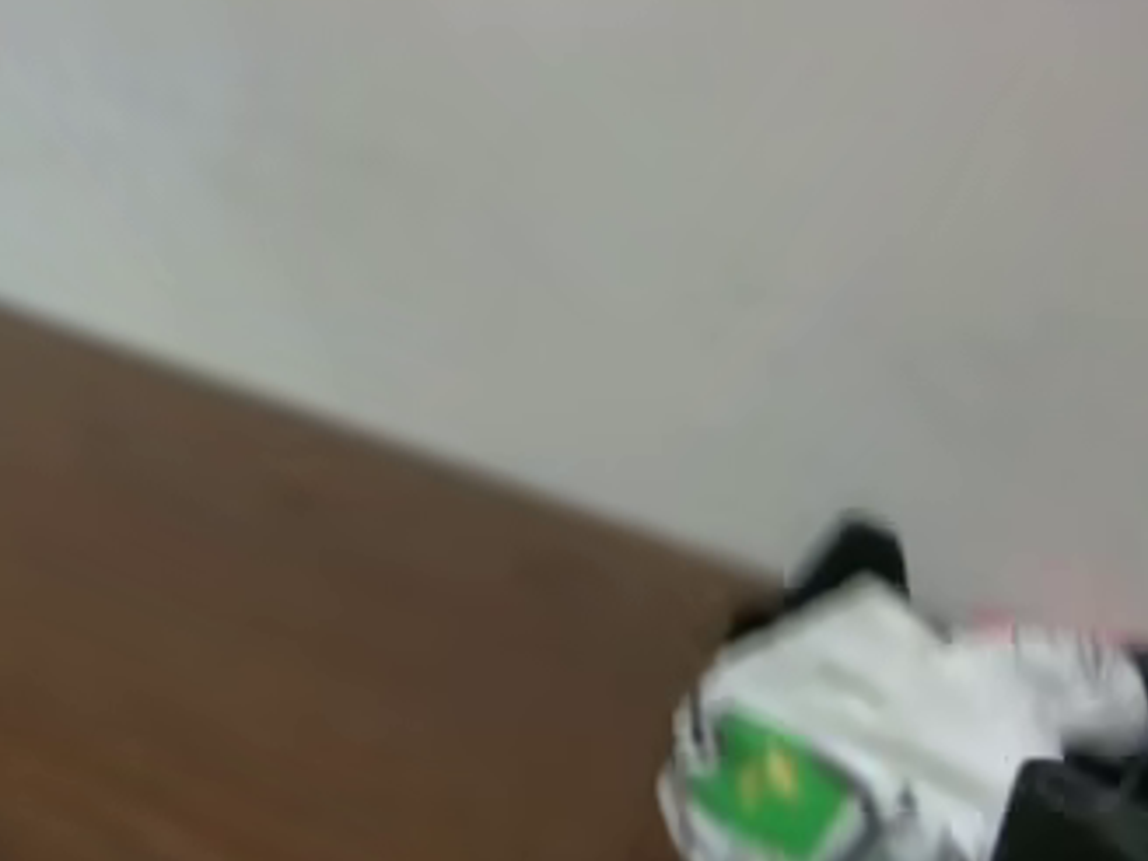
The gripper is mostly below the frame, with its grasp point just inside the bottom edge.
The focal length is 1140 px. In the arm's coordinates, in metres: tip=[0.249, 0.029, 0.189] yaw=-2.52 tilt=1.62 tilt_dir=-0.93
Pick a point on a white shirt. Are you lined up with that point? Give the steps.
White shirt: at (869, 789)
Where the gripper would land if lowered vertically: below the picture
Gap right in the picture ≈ 0.174 m
Gap up in the picture ≈ 0.226 m
Picture right, in the arm's axes = (cos(yaw), sin(yaw)) = (cos(-2.52), sin(-2.52)) = (-0.813, -0.582)
Picture up, in the arm's axes = (-sin(yaw), cos(yaw)) = (0.582, -0.813)
Move = gap right × picture right + gap up × picture up = 0.174 × (-0.813, -0.582) + 0.226 × (0.582, -0.813) = (-0.010, -0.285) m
Goal = tip + move = (0.249, 0.029) + (-0.010, -0.285) = (0.239, -0.256) m
Length of the move = √((-0.010)² + (-0.285)²) = 0.285 m
Lined up (within 0.02 m)? 0.285 ≥ 0.02, so no
